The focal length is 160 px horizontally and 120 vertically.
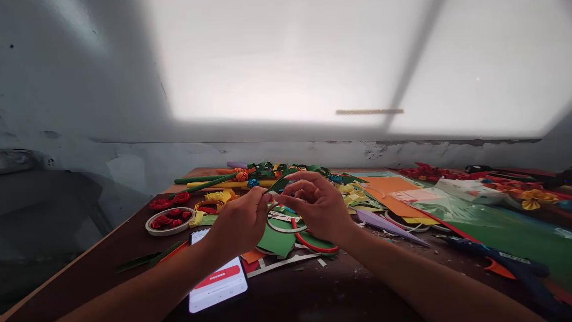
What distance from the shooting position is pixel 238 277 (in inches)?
8.25

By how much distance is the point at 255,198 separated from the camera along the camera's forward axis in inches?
8.16

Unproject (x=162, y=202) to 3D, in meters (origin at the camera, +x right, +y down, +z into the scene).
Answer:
(-0.308, 0.136, 0.368)

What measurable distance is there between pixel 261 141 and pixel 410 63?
68.0cm

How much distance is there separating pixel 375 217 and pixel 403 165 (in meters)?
0.718

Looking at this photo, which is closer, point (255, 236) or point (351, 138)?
point (255, 236)

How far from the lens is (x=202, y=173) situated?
62.5 centimetres

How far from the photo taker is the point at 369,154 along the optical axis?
2.753ft

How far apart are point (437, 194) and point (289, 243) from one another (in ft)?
1.784

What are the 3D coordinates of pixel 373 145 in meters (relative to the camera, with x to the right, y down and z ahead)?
(0.439, -0.099, 0.824)

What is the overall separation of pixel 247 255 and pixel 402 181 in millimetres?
634

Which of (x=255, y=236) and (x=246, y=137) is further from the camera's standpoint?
(x=246, y=137)

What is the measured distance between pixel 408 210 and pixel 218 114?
761 mm

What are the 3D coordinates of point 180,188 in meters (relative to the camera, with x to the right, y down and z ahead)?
(-0.356, 0.122, 0.506)

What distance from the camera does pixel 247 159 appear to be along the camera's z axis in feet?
2.438

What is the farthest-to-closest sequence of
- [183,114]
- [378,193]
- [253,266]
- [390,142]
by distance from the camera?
[390,142] → [183,114] → [378,193] → [253,266]

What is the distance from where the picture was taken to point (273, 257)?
255mm

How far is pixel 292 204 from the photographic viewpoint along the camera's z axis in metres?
0.220

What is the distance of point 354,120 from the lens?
0.728m

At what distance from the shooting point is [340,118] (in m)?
0.712

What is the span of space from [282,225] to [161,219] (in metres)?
0.264

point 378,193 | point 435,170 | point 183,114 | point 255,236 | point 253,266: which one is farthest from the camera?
point 435,170

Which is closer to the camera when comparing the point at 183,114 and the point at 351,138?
the point at 183,114
